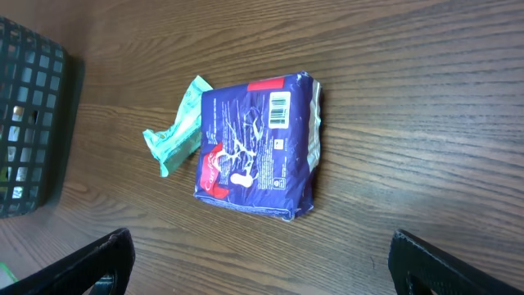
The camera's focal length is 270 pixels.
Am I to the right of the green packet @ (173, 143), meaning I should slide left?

Yes.

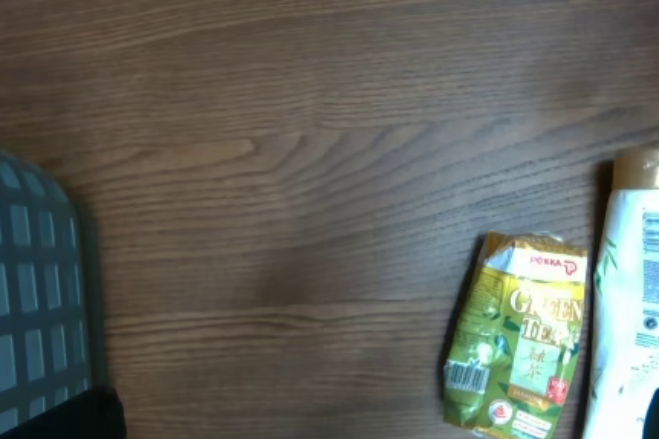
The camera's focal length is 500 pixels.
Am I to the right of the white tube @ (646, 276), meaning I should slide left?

No.

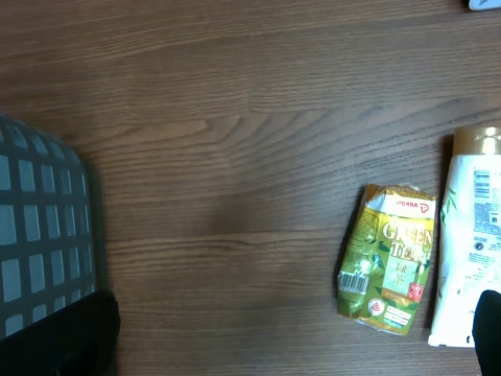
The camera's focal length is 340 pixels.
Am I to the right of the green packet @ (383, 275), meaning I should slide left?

No.

